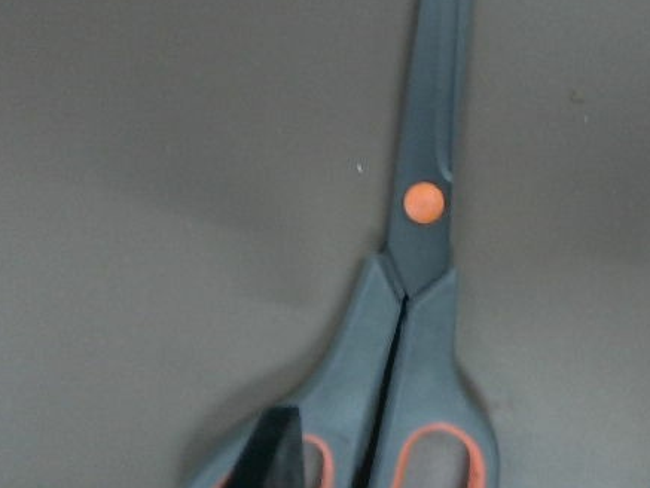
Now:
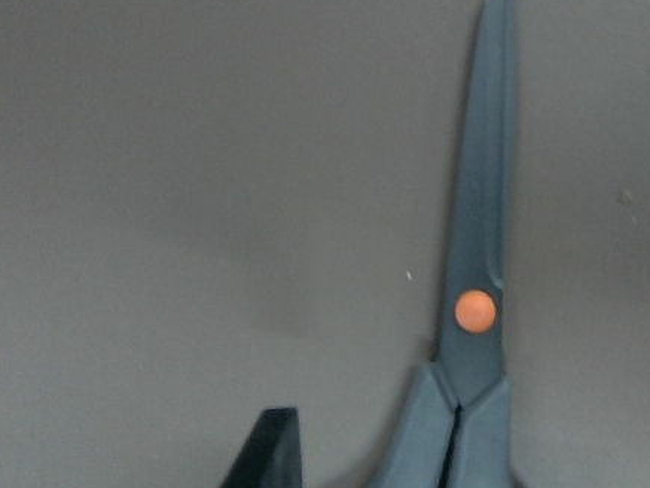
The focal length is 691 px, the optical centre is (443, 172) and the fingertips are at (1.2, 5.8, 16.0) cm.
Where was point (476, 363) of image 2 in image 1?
[424, 254]
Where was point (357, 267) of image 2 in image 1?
[308, 158]
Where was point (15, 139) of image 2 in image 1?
out of view
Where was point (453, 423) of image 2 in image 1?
[400, 312]
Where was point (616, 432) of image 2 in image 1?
[559, 327]
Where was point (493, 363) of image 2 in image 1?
[440, 254]
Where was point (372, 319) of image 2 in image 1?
[322, 210]
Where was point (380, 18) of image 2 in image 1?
out of view
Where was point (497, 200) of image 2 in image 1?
[449, 93]
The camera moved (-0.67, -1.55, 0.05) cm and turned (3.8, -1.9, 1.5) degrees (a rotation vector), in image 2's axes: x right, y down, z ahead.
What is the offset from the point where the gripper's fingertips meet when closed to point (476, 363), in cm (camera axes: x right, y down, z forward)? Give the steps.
In image 1: (424, 254)
Lens distortion: small
Without the rotation = (424, 254) rotated by (-3.8, 1.9, -1.5) degrees = (450, 301)
Parallax in y = 301 − 363 = -62 px
Pixels from centre = 301 − 172 = 129 px
Depth = (focal length × move down − pixels from centre × move ahead) / parallax = (691 × (-1.55) − 129 × 0.05) / (-62) = (-1071.05 − 6.45) / (-62) = -1077.5 / (-62) = 17.4 cm
Right of the camera = (x − centre x) × depth / focal length = (476 − 443) × 17.4 / 691 = 0.8 cm
Down from the camera = (y − centre y) × depth / focal length = (363 − 172) × 17.4 / 691 = 4.8 cm
From the fingertips = (right, down, depth) − fingertips = (0.8, 4.8, 17.4) − (1.2, 5.8, 16.0) = (-0.4, -1.0, 1.4) cm
Is that point where the fingertips would close? maybe
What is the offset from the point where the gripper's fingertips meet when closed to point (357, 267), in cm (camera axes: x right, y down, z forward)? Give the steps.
In image 1: (308, 158)
Lens distortion: small
Without the rotation = (308, 158) rotated by (-3.8, 1.9, -1.5) degrees = (332, 207)
Parallax in y = 207 − 267 = -60 px
Pixels from centre = 207 − 172 = 35 px
Depth = (focal length × move down − pixels from centre × move ahead) / parallax = (691 × (-1.55) − 35 × 0.05) / (-60) = (-1071.05 − 1.75) / (-60) = -1072.8 / (-60) = 17.9 cm
Right of the camera = (x − centre x) × depth / focal length = (357 − 443) × 17.9 / 691 = -2.2 cm
Down from the camera = (y − centre y) × depth / focal length = (267 − 172) × 17.9 / 691 = 2.5 cm
From the fingertips = (right, down, depth) − fingertips = (-2.2, 2.5, 17.9) − (1.2, 5.8, 16.0) = (-3.4, -3.3, 1.9) cm
Is that point where the fingertips would close? no
